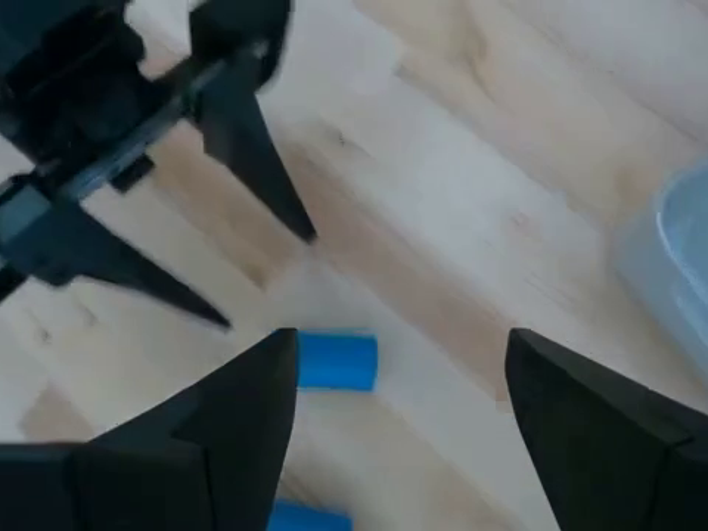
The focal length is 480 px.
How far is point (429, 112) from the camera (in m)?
0.29
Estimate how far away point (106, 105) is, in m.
0.18
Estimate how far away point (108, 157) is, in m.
0.19
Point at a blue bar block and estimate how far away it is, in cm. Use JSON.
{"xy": [335, 354], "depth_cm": 25.6}
